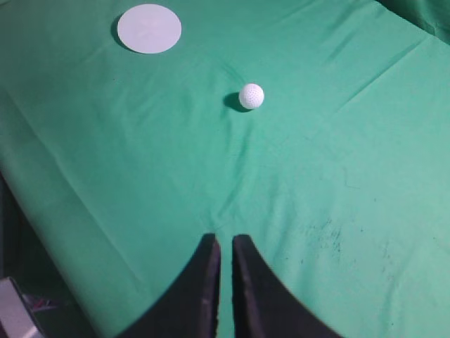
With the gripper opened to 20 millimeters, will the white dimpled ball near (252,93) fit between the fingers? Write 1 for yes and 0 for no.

0

